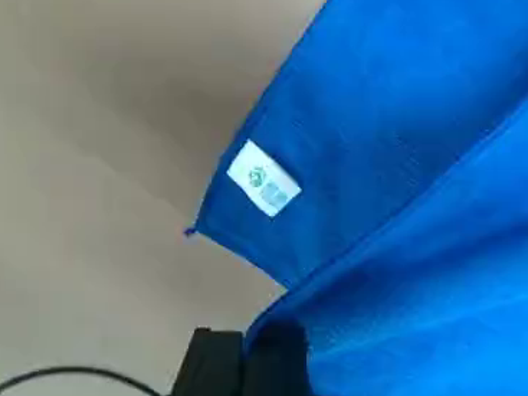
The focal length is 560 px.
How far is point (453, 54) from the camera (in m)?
0.244
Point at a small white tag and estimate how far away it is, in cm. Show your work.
Position in the image: (253, 172)
Edges: (238, 156), (286, 204)
Size in the image = sqrt((286 - 238)^2 + (204 - 156)^2) = 68 px
Physical size ≈ 3.3 cm
Depth = focal length * physical size / size in the image = 560 * 3.3 / 68 = 27.2 cm
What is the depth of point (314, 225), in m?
0.280
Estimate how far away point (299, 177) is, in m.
0.272
